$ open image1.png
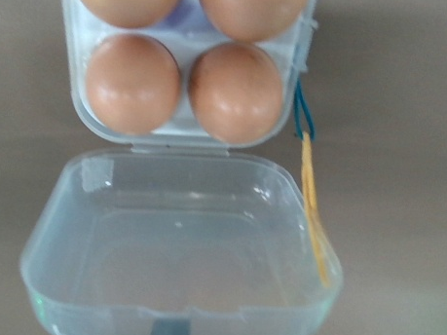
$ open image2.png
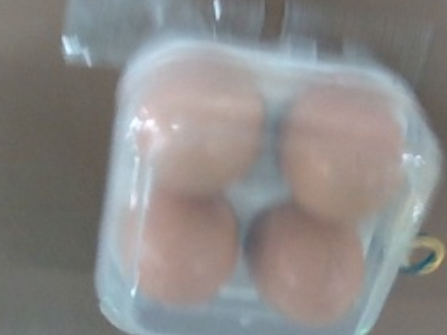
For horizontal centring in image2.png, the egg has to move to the left.
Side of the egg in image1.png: left.
